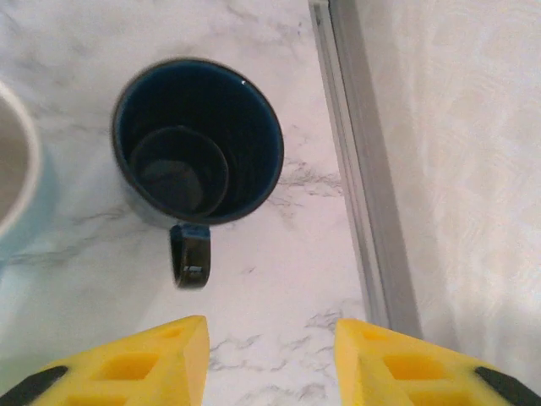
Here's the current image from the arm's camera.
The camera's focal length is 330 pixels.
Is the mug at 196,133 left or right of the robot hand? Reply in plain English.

Aligning the TCP with the mug at 196,133 requires a shift to the left.

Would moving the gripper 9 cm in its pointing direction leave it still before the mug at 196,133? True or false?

true

